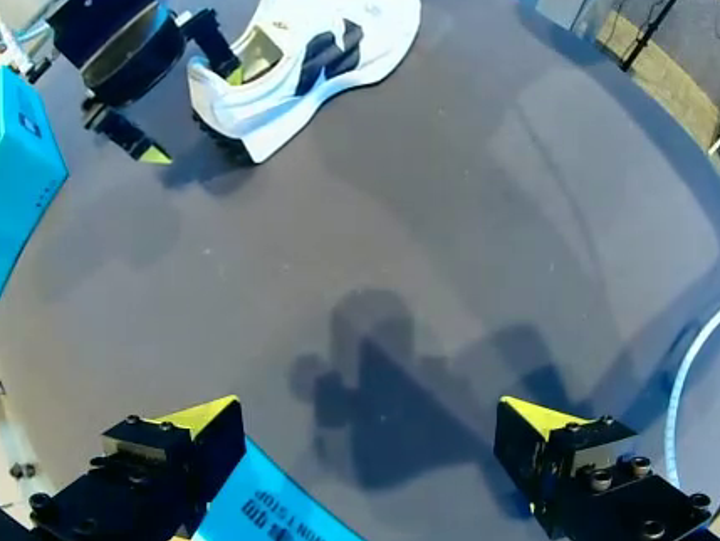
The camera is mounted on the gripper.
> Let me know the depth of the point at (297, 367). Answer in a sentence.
The point at (297, 367) is at a depth of 29.8 cm.
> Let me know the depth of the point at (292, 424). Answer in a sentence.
The point at (292, 424) is at a depth of 28.7 cm.
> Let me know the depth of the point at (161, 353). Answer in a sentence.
The point at (161, 353) is at a depth of 31.0 cm.
